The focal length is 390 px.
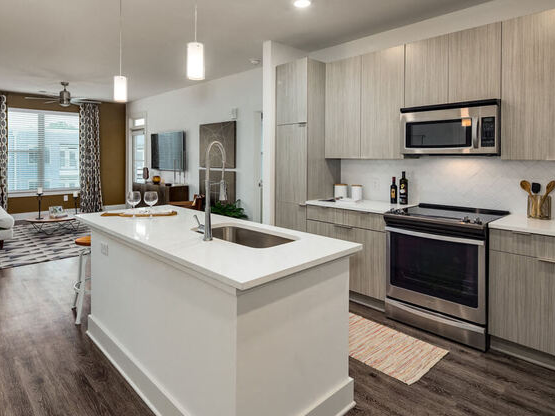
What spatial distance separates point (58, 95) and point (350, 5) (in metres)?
6.96

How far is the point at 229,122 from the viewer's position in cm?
599

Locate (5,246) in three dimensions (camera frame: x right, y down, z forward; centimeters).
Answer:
(-409, 58, 571)

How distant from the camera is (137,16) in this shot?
3.56 metres

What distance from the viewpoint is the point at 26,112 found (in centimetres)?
792

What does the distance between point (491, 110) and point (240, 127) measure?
3693 mm

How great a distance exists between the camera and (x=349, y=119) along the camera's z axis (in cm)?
388

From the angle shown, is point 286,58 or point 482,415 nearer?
point 482,415

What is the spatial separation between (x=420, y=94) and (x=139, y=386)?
3062mm

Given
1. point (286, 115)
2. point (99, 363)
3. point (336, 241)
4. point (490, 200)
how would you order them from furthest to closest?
1. point (286, 115)
2. point (490, 200)
3. point (99, 363)
4. point (336, 241)

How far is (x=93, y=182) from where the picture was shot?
872cm

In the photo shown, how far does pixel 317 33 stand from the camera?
3987mm

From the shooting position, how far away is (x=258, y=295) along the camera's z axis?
161cm

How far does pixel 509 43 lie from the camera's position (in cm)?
283

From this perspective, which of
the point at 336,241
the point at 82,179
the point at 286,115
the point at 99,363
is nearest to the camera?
the point at 336,241

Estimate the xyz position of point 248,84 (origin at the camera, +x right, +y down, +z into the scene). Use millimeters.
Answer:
(-427, -1808, 5670)

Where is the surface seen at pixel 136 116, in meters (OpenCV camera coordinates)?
(-3.20, -2.08, 8.71)

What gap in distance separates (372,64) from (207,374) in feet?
10.2

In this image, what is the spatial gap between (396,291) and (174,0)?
120 inches

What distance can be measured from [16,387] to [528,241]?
3.26 metres

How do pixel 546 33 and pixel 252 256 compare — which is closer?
pixel 252 256

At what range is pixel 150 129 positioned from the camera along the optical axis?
816 centimetres

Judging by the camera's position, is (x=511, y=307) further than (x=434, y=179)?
No
